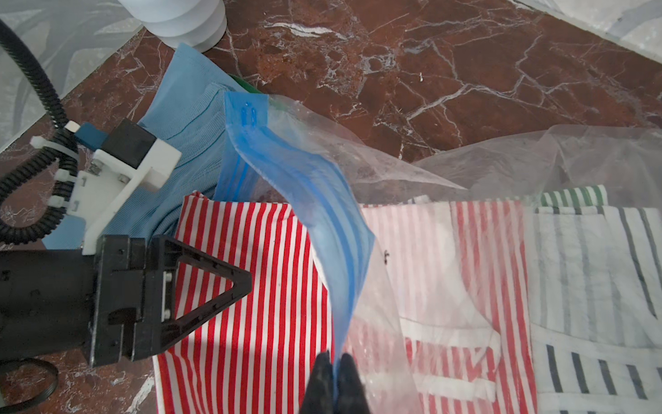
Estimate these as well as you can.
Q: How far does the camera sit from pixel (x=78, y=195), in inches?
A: Maybe 7.9 inches.
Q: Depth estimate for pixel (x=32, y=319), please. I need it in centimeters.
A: Close to 16.4 centimeters.
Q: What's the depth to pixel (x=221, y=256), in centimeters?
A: It's roughly 26.7 centimeters from the lens.
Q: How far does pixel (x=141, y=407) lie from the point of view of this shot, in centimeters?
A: Estimated at 29.9 centimeters.
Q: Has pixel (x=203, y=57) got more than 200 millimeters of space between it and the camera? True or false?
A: True.
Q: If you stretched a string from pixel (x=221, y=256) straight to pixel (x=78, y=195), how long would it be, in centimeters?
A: Around 10.8 centimeters.
